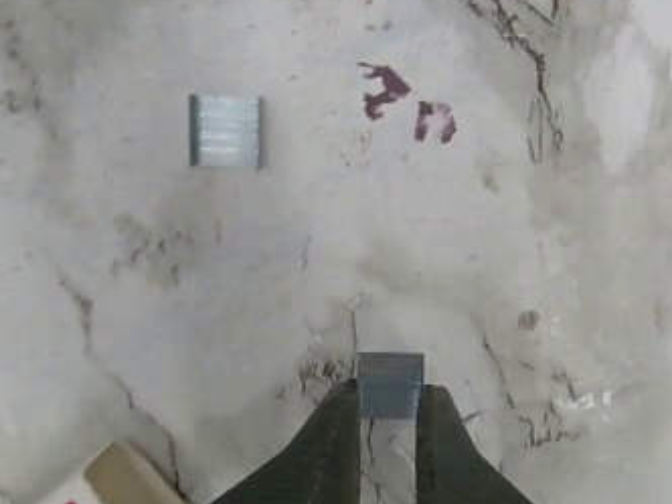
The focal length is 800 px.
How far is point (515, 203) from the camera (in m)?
0.159
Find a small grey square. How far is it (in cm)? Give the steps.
Location: (391, 377)
Edges: (391, 353), (391, 417)
Apparent span = 417 - 353 = 64 px
True span ≈ 1.3 cm
Depth = focal length · true span / apparent span = 800 · 1.3 / 64 = 16.2 cm
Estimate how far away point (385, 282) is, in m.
0.159
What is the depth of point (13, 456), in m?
0.158
